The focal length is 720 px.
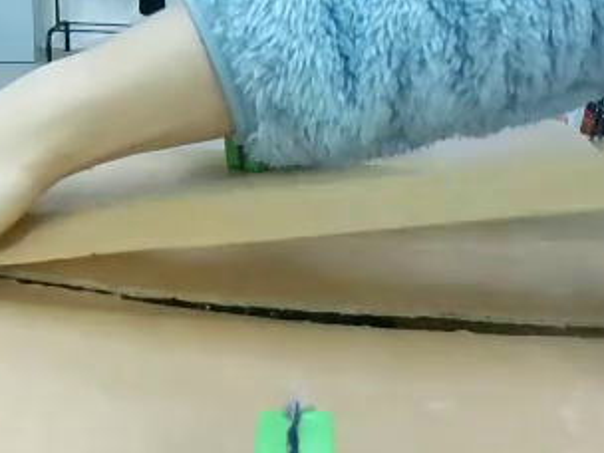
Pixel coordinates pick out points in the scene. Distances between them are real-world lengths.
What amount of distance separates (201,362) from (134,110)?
3.59 inches

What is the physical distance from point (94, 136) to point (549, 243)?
0.181m

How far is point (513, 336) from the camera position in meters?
0.220

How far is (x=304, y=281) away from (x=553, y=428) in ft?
0.316

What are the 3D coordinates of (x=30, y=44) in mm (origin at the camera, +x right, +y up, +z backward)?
(-1497, 1027, -3663)

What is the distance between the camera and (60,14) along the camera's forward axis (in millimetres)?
3841

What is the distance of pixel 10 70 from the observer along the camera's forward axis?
3.606 meters

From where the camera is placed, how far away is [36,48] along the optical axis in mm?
3706

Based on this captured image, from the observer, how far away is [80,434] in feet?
0.513

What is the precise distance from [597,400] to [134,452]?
0.133 metres

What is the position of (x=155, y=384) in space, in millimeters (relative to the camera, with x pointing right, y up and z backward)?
(-37, -40, -175)

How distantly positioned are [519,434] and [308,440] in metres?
0.074

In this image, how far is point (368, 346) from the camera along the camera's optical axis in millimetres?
211

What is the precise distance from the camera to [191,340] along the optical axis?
0.197 meters

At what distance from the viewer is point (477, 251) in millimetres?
267

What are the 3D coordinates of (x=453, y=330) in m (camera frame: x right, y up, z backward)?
(0.049, -0.033, -0.224)

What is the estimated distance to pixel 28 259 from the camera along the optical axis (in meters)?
0.227
